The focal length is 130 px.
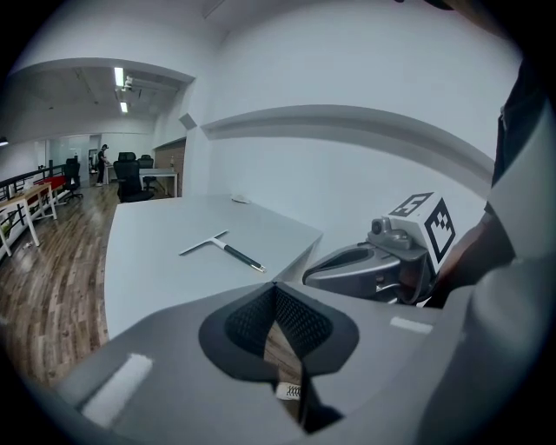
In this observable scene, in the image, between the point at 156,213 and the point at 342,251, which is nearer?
the point at 342,251

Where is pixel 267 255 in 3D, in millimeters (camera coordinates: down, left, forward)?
(136, 29, 490)

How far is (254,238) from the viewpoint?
1.958 feet

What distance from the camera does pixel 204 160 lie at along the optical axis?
1530mm

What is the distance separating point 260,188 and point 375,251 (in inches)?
42.24

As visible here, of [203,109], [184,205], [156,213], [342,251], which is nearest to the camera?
[342,251]

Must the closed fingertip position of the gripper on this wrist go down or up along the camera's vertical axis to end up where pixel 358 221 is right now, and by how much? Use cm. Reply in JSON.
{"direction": "up", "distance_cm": 4.9}

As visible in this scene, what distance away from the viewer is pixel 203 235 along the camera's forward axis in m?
0.527

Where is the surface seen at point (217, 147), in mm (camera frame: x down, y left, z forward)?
(-887, 690, 1394)

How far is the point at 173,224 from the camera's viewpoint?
0.543 m

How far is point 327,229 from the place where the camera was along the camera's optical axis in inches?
33.78

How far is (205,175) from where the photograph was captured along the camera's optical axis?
1607 millimetres

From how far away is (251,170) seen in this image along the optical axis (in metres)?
1.150

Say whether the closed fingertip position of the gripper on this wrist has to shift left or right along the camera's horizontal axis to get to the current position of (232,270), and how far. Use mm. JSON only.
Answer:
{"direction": "left", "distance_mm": 140}

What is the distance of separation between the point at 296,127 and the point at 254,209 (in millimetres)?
703

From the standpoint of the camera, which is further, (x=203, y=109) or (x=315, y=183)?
(x=203, y=109)

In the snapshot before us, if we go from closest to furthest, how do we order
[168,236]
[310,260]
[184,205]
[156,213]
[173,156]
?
[168,236]
[156,213]
[184,205]
[310,260]
[173,156]

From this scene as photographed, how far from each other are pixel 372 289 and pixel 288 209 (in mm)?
909

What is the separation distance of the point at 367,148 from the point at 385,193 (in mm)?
287

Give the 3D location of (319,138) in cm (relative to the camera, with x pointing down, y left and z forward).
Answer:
(-54.9, -29.8, 77.0)

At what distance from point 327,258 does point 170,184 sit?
3.920m

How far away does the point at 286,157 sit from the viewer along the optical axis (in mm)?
936

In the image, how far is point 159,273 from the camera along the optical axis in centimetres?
28.9

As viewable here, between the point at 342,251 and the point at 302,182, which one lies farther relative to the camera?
the point at 302,182

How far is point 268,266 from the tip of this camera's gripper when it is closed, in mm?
346

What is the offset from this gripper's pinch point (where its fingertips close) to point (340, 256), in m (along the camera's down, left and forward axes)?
(-0.005, -0.079, 0.051)

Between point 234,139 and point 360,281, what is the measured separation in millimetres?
1523
